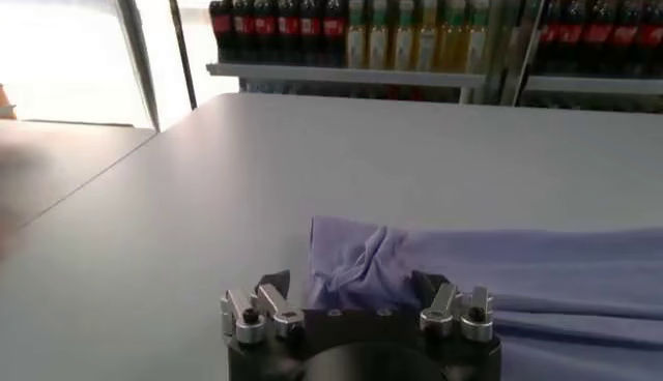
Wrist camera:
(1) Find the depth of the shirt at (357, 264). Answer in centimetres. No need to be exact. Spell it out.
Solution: twenty-five centimetres
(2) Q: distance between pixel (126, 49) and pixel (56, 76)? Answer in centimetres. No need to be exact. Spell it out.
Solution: forty-nine centimetres
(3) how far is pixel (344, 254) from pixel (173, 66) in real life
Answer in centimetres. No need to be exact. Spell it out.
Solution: one hundred eighty-four centimetres
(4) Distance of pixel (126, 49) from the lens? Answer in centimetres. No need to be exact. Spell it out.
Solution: one hundred seventy-one centimetres
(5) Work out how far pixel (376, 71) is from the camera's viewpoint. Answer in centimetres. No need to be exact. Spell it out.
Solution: one hundred five centimetres
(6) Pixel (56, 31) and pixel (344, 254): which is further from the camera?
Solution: pixel (56, 31)
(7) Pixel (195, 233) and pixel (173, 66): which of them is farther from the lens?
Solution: pixel (173, 66)
